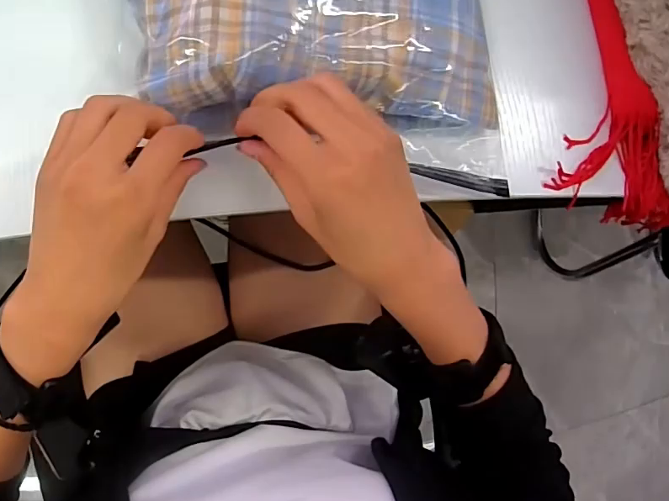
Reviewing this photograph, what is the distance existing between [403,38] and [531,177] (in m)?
0.14

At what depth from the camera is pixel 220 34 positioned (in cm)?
25.3

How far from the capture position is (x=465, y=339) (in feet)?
0.99

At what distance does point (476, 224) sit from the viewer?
1.18 meters

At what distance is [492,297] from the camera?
3.871 feet

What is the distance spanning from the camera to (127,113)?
0.22 metres

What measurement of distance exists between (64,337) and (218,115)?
0.15 m

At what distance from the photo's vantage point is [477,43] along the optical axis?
32.4cm

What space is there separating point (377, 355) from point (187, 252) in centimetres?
28.2

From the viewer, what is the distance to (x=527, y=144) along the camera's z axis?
1.203ft

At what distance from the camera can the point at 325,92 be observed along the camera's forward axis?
25.4cm

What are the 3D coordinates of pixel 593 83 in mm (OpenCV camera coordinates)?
(234, -139, 388)

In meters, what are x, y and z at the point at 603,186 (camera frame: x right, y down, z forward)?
(0.230, -0.055, 0.386)

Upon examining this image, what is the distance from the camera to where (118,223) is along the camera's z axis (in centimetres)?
20.2

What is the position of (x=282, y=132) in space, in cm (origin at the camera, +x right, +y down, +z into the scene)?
(-2.3, -5.6, 24.3)
